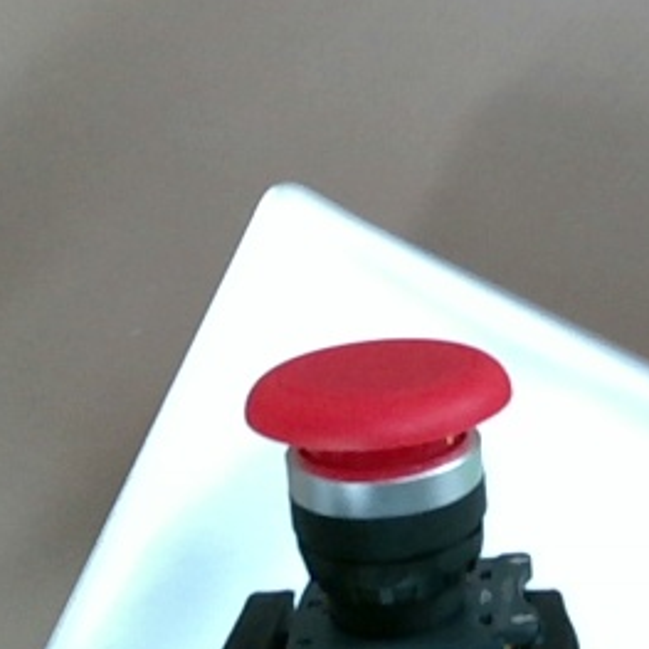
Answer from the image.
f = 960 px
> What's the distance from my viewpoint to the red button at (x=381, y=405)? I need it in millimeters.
136
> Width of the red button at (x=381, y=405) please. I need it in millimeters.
37
